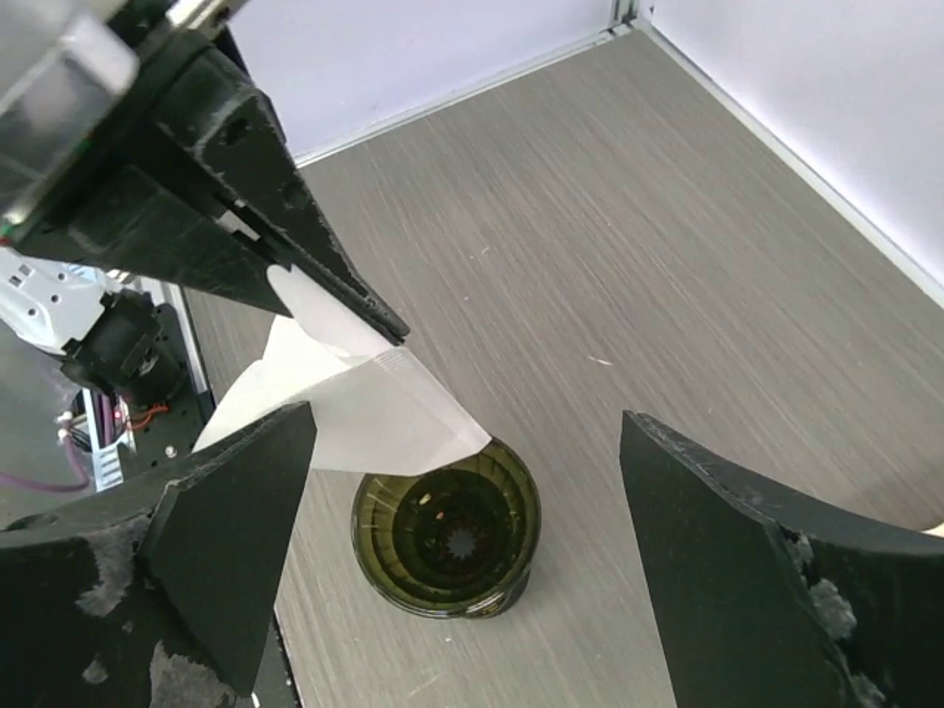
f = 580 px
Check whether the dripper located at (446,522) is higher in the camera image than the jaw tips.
no

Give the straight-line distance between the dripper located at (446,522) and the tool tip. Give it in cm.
25.8

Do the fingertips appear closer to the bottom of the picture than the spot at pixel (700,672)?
no

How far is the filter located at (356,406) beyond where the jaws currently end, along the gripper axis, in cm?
2.7

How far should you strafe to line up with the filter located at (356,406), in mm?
left: 36

